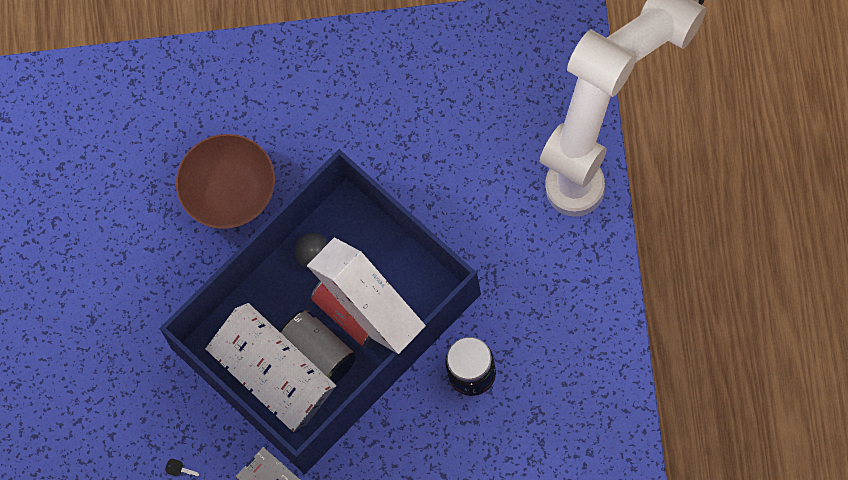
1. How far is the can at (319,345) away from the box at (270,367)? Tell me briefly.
About 0.08 m.
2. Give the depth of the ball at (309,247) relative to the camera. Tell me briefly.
4.75 m.
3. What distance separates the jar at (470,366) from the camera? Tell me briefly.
I'd say 4.64 m.
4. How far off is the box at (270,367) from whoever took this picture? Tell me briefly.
Around 4.67 m.
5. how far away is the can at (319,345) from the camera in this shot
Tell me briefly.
4.69 m or so.
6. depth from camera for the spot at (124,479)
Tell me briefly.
It's roughly 4.72 m from the lens.
